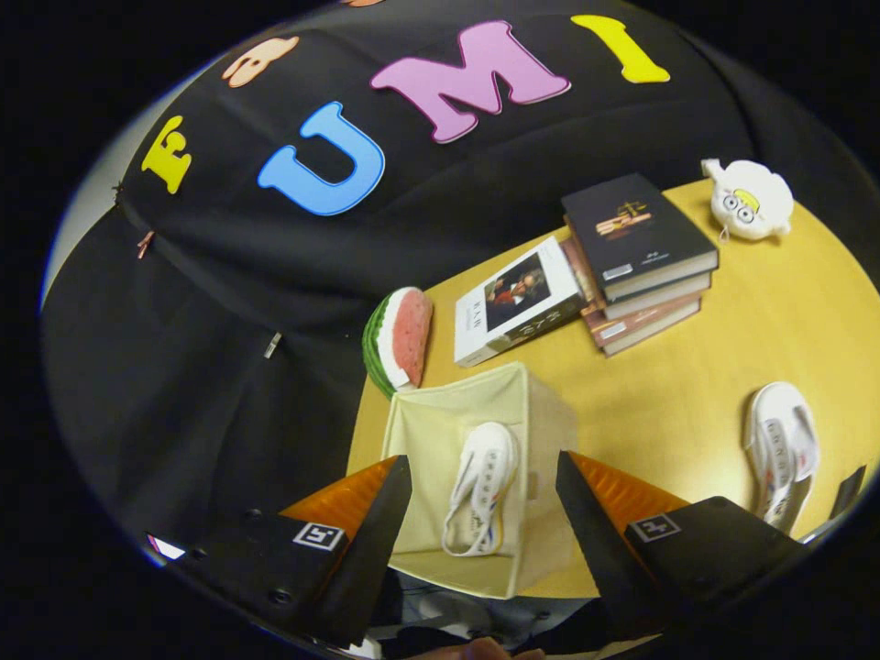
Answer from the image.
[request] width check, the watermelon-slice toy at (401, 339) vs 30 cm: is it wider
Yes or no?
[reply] No.
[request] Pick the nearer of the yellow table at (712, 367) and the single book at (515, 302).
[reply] It's the yellow table.
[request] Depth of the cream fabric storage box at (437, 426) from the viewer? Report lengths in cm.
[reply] It's roughly 39.7 cm from the lens.
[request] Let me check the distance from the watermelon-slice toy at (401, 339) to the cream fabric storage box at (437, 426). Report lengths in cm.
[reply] Estimated: 24.3 cm.
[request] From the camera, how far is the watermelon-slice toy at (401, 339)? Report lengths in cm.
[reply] Around 57.0 cm.
